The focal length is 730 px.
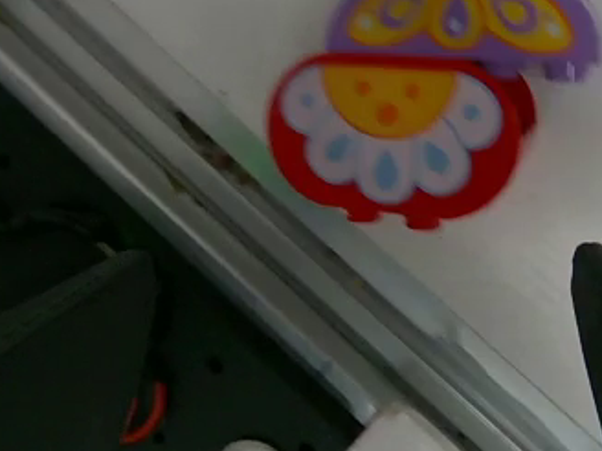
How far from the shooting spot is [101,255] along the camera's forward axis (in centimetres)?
23.4

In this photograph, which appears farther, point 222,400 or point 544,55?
point 222,400

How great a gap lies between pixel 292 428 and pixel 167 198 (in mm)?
83

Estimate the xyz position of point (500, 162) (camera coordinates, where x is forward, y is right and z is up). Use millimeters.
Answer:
(159, 45, 14)

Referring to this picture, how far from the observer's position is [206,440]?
0.255m

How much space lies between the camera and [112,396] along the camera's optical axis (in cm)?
13.3

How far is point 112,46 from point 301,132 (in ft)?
0.298

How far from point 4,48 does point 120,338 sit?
15.5cm

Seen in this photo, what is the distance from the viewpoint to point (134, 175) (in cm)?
24.1

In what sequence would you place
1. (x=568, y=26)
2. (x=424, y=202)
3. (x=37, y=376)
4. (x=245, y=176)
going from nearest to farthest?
1. (x=37, y=376)
2. (x=568, y=26)
3. (x=424, y=202)
4. (x=245, y=176)

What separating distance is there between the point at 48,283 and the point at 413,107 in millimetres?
115

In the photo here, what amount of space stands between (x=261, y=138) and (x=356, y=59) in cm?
6.1

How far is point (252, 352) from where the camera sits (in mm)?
236

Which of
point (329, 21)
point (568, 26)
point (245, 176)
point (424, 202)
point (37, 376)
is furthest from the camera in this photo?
point (245, 176)

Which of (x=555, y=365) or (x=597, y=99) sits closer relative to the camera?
(x=597, y=99)

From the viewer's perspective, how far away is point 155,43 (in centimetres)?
23.0

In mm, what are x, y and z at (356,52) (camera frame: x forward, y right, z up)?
(168, 13, 41)

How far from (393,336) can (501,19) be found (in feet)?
0.352

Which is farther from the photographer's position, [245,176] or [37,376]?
[245,176]

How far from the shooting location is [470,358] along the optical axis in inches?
8.38

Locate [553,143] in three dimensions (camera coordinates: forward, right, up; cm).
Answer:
(18.5, 6.7, 2.1)

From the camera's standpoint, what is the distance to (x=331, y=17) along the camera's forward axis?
20.2cm

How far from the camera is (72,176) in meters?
0.248
